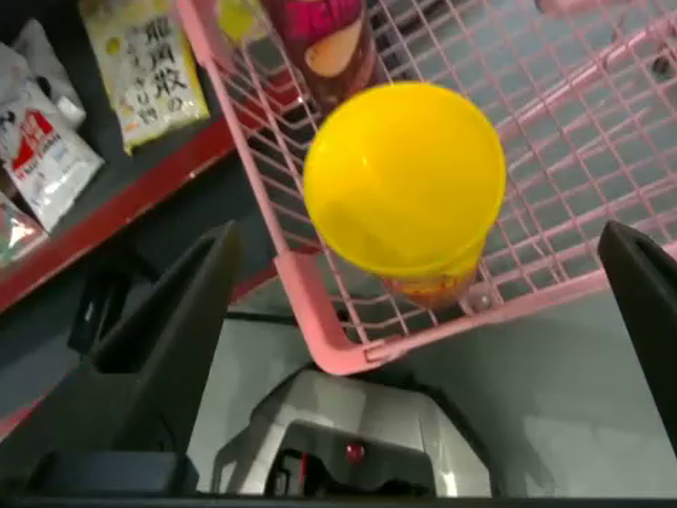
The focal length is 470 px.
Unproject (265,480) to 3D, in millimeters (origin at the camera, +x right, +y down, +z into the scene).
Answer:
(-127, 397, 826)

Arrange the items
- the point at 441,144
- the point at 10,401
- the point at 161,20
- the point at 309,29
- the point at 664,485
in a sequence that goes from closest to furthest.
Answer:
1. the point at 441,144
2. the point at 309,29
3. the point at 161,20
4. the point at 664,485
5. the point at 10,401

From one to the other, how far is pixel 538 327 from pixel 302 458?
19.38 inches

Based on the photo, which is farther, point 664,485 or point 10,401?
point 10,401

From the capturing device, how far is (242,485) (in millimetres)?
834

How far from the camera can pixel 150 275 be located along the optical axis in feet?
3.682

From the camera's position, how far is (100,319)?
3.752 feet

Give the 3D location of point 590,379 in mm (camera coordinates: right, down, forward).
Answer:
(454, 227, 801)

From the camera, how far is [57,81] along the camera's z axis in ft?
2.212

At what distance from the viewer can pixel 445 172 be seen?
0.146 meters

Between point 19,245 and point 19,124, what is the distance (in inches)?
6.69

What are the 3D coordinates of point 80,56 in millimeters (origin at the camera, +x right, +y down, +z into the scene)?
(-362, -279, 691)

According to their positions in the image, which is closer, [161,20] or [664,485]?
[161,20]

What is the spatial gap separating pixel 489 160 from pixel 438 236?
0.031 m

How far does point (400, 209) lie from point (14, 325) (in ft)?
4.725

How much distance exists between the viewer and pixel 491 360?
87.0 centimetres

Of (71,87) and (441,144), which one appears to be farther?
(71,87)

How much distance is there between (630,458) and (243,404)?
0.818 meters

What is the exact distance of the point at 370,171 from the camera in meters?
0.148

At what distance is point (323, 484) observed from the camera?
2.708ft

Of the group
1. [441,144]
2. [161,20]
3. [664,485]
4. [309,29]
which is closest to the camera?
[441,144]

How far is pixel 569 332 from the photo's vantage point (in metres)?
0.820

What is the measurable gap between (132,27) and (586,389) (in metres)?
0.906
